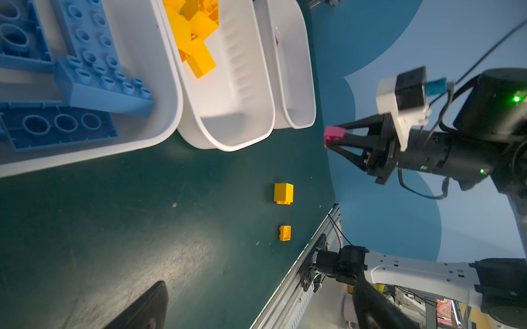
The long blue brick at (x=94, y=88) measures 4 cm across.
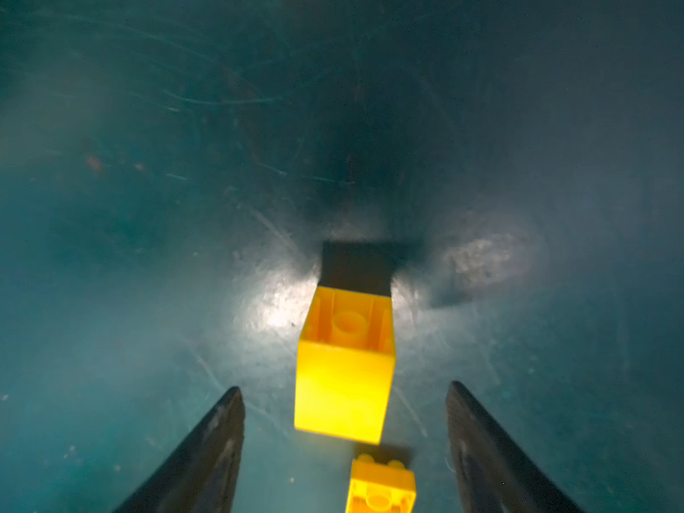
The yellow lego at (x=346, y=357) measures 3 cm across.
